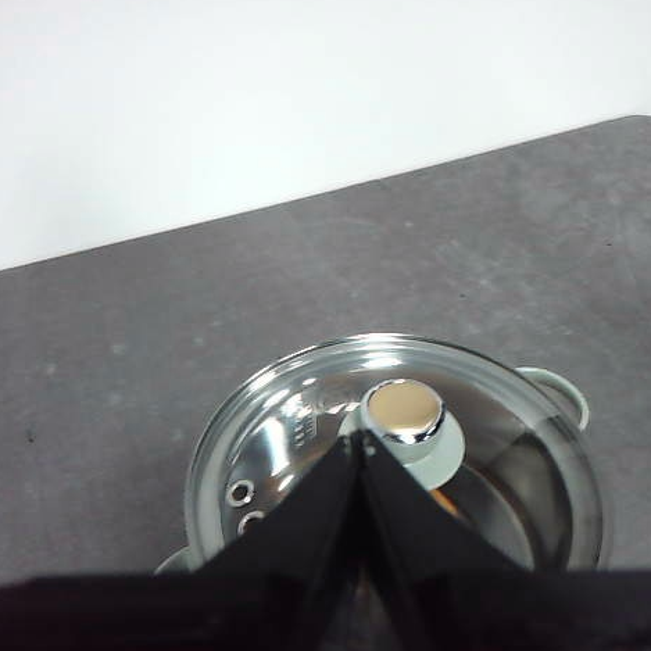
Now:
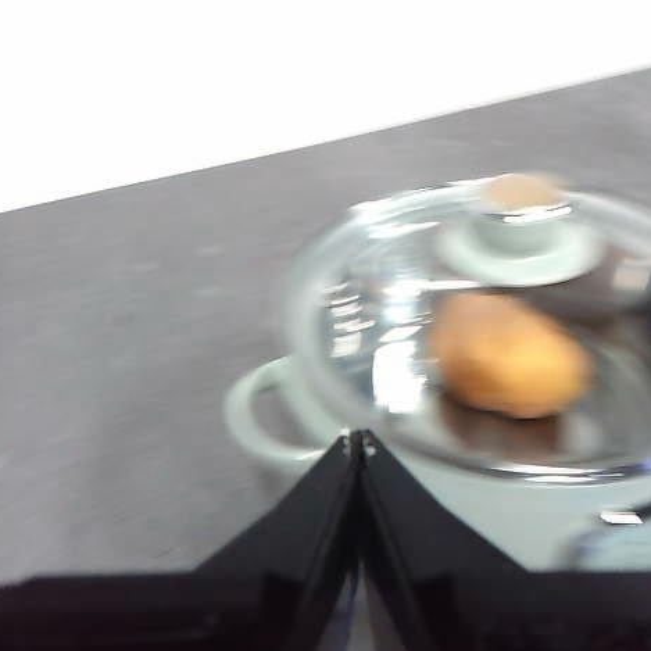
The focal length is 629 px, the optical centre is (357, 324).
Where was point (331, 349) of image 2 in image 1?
hidden
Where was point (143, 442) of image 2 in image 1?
hidden
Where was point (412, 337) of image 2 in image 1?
hidden
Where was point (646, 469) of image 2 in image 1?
out of view
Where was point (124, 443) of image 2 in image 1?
hidden
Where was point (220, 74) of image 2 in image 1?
[128, 155]
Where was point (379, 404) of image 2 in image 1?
hidden
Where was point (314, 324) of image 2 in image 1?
[220, 509]
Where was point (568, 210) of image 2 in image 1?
[441, 426]
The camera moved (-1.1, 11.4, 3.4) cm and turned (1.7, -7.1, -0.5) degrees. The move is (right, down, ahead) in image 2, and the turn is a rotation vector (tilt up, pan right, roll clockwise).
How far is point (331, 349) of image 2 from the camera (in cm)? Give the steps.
Same point in image 1: hidden, so can't triangulate
Depth ≈ 31.3 cm
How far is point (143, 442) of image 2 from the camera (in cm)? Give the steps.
Same point in image 1: hidden, so can't triangulate
Depth ≈ 44.1 cm
